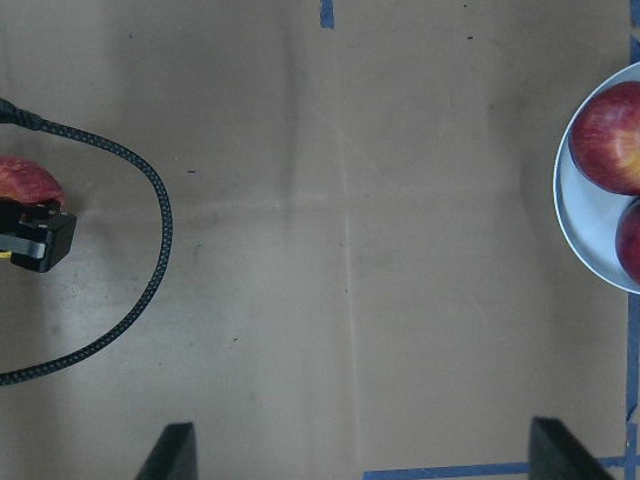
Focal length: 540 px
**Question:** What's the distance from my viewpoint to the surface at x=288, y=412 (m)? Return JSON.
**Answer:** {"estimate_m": 0.461}

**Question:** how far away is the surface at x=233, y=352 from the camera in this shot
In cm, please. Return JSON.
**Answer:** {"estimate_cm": 45.4}

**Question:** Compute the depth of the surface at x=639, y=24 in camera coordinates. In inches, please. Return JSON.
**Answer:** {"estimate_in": 16.2}

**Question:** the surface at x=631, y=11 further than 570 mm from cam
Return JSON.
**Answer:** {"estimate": false}

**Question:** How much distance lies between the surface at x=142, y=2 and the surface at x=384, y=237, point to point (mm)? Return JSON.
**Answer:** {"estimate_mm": 260}

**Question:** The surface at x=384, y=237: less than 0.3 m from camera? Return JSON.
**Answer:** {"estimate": false}

